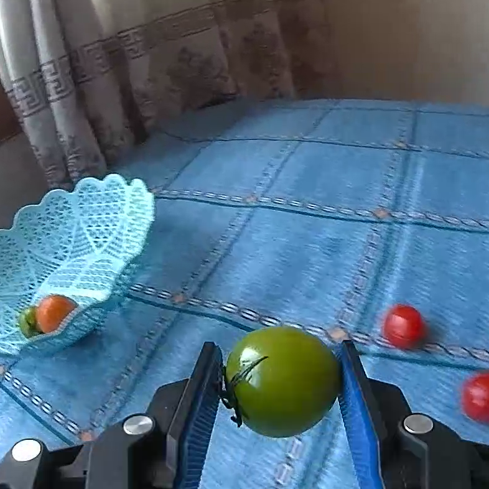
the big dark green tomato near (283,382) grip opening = 1.2 inches
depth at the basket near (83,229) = 14.2 inches
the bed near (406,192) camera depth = 13.3 inches
